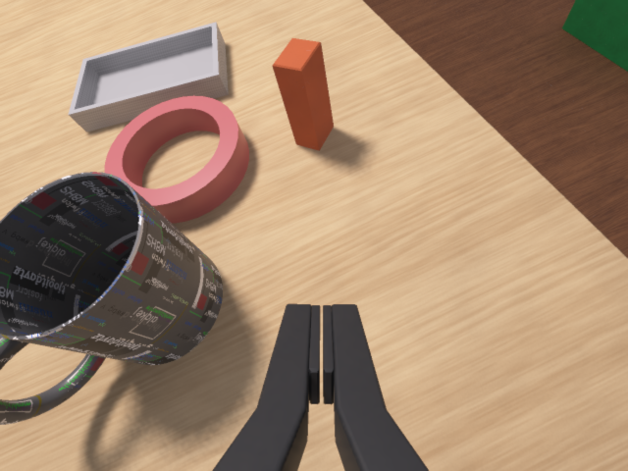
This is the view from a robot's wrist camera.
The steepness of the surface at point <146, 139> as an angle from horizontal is 90°.
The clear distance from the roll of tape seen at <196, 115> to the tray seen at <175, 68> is 20mm.
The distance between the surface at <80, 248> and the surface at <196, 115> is 134mm.
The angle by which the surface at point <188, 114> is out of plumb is 0°.
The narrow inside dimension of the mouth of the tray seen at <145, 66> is 69mm.
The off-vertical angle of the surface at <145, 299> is 0°.
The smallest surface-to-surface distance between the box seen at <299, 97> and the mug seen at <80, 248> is 106mm.
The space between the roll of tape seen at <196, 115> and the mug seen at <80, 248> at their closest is 20mm.
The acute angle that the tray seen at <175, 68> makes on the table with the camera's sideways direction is 10°.
